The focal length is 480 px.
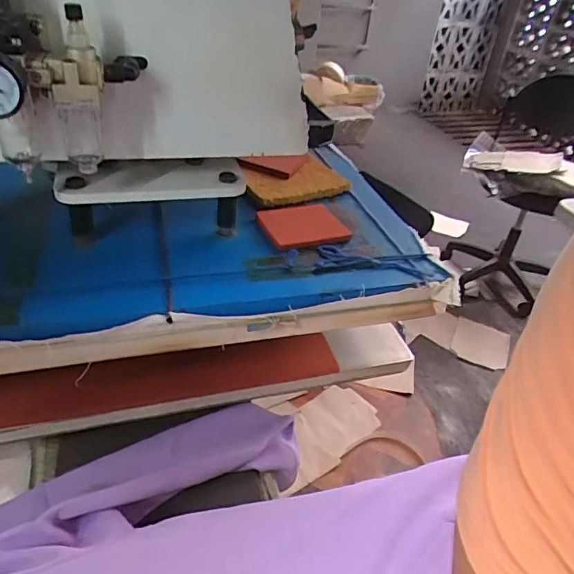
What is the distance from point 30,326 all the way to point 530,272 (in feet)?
8.388

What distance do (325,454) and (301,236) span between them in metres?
1.157

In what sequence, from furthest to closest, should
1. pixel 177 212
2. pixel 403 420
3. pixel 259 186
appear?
pixel 403 420 → pixel 259 186 → pixel 177 212

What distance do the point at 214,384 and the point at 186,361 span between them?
0.135 feet

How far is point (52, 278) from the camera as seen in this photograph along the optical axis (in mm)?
448

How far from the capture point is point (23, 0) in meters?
0.360

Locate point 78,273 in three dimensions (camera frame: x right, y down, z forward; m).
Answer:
(-0.197, -0.013, 0.455)

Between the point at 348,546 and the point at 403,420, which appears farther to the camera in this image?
the point at 403,420

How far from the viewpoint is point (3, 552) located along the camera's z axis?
389 mm

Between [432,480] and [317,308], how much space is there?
19.9cm

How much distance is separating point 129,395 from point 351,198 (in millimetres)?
368

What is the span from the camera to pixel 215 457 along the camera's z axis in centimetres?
51.0

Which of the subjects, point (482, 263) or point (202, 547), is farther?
point (482, 263)

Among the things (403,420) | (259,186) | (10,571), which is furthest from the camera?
(403,420)

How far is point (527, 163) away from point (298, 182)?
175.9 centimetres

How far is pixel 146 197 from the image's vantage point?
480mm

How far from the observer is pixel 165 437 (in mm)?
542

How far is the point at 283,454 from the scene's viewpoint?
1.952 ft

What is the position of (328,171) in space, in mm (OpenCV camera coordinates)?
(60, -165, 688)

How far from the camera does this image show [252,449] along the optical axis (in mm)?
538

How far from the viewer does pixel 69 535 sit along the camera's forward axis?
1.380 feet

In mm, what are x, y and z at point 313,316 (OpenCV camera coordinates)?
(27, 30, 491)

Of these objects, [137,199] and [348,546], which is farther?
[137,199]
